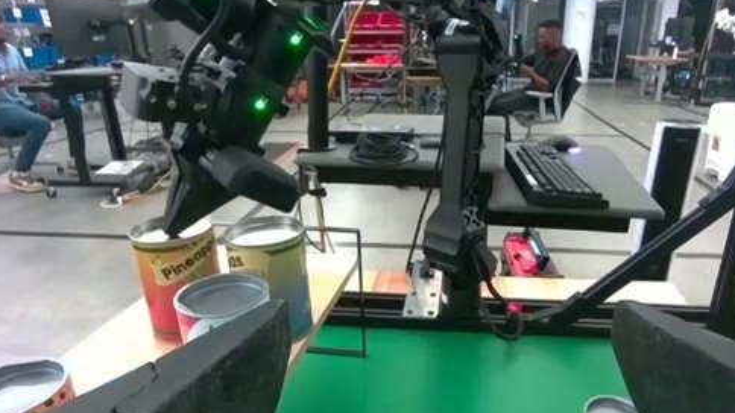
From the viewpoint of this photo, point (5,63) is 3.88 m away.
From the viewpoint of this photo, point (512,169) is 1.15 m away.
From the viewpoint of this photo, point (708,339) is 0.08 m away.
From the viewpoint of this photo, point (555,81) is 4.16 m away.
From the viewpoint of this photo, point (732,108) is 3.28 m away.
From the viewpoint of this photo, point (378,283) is 0.80 m away.
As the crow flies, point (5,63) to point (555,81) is 4.26 m.
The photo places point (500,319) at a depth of 0.68 m.
